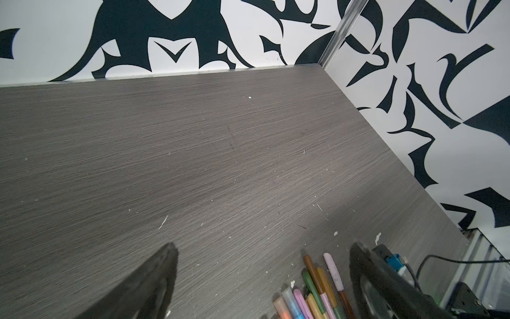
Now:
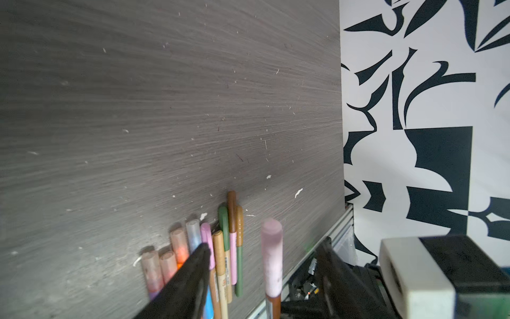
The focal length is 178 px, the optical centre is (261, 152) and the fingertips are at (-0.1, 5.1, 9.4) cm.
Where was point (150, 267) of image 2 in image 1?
out of view
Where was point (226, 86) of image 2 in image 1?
[273, 183]
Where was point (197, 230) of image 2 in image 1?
[291, 296]
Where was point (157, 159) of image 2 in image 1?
[249, 248]
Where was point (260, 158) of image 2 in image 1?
[319, 220]
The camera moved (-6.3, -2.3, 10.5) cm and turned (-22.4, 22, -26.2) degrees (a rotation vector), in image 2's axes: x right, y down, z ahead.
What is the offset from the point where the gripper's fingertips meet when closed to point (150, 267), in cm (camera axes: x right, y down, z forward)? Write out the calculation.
Same point in image 1: out of view, so can't triangulate
Estimated depth ≈ 18.8 cm
Right of the camera ≈ -11.7 cm
Down from the camera ≈ 11.4 cm
Offset = (right, down, depth) − fingertips = (-11.7, 11.4, 18.8) − (-0.1, 5.1, 9.4) = (-11.6, 6.3, 9.4) cm
Would closing now pinch that exact spot? no
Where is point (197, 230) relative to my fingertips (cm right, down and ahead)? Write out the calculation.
Same point in image 1: (291, 296)
Lens distortion: small, but non-square pixels can throw off triangulation
Estimated depth ≈ 22.6 cm
Right of the camera ≈ -8.2 cm
Down from the camera ≈ 9.2 cm
Offset = (right, down, depth) − fingertips = (-8.2, 9.2, 22.6) − (-0.1, 5.1, 9.4) = (-8.1, 4.1, 13.2) cm
Would closing now pinch that exact spot? no
